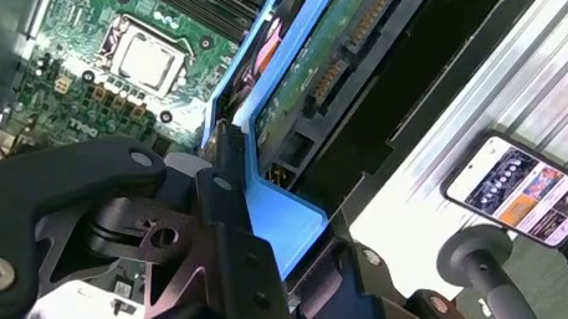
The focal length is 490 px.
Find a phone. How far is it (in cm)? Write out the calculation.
Location: (505, 181)
Edge pixels: (505, 226), (542, 155)
Size in pixels = √((542 - 505)² + (226 - 155)²) = 80 px
Actual size ≈ 8.2 cm
Depth = focal length × actual size / size in pixels = 490 × 8.2 / 80 = 50.2 cm
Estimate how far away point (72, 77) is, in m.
0.422
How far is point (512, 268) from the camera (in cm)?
161.7
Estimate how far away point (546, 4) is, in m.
0.409
